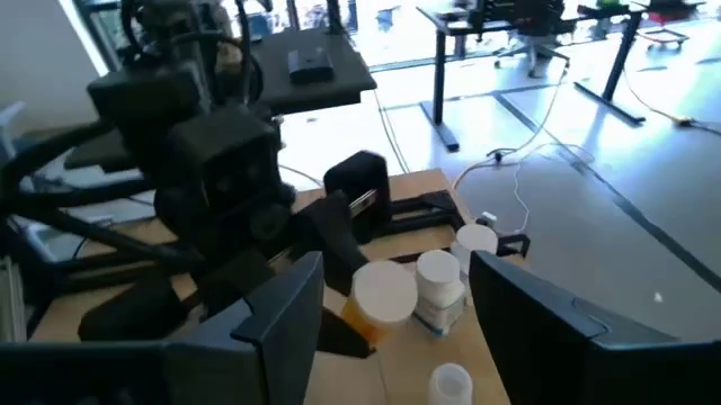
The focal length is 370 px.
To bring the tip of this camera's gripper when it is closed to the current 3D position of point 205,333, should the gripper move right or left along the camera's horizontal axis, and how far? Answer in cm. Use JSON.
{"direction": "left", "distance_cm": 3.7}

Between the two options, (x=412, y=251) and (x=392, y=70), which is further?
(x=392, y=70)

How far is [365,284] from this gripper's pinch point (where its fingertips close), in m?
0.07

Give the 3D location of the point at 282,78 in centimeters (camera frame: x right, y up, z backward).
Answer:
(-22.8, 33.7, -98.0)

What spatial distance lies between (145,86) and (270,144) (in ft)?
0.26

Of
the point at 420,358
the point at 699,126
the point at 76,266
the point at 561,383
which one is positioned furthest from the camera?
the point at 699,126

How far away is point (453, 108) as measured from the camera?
9.572 ft

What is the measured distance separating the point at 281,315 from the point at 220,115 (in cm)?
15.4

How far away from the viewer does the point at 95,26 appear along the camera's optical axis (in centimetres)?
275.3

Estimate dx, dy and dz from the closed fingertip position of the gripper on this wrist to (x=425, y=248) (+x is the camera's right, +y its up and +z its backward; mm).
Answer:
(96, -64, -555)

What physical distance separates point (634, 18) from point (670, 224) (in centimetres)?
157.5

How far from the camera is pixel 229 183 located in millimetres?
191

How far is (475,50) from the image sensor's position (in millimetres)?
3673

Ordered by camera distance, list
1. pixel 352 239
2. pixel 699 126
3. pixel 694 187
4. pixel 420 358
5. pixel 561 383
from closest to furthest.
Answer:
pixel 561 383, pixel 352 239, pixel 420 358, pixel 694 187, pixel 699 126

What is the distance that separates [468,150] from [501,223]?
709 mm

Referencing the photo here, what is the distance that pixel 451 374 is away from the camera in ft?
0.92

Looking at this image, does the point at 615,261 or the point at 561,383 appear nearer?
the point at 561,383

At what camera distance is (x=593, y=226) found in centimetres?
184.8

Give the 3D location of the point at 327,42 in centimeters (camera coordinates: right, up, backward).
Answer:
(-13.0, 53.1, -119.8)

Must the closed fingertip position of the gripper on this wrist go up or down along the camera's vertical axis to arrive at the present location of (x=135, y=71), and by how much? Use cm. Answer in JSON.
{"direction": "up", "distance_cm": 9.5}

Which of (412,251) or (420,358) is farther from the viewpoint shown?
(412,251)

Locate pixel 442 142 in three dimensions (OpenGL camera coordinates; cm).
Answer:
(52.6, 42.3, -254.5)

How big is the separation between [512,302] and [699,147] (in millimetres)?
3068

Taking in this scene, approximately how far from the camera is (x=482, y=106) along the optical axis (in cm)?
292.1

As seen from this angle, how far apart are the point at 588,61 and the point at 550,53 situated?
1.176ft

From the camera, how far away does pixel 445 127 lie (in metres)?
2.66

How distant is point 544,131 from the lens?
101.84 inches
